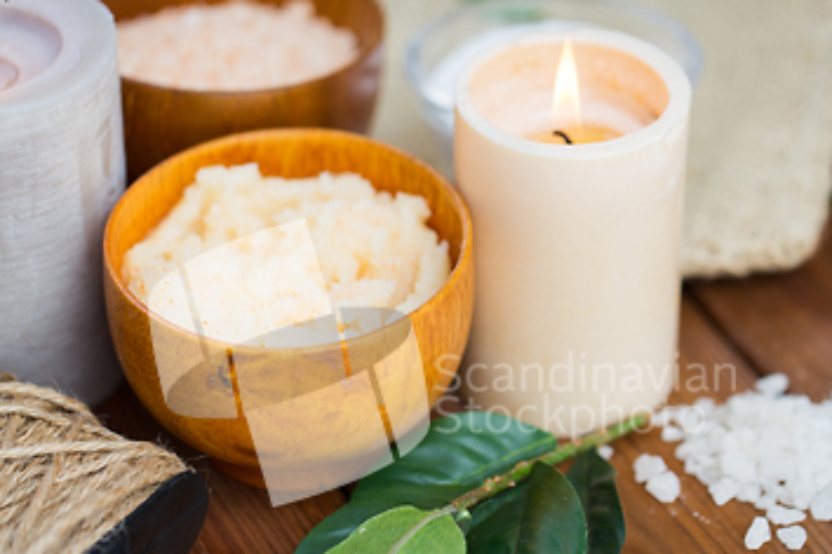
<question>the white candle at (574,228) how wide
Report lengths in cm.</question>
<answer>5.7</answer>
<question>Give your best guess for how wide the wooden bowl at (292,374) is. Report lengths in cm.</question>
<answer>9.6</answer>
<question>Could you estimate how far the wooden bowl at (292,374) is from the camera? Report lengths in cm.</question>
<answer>42.5</answer>
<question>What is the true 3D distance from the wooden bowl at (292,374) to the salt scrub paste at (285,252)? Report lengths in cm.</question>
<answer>4.4</answer>
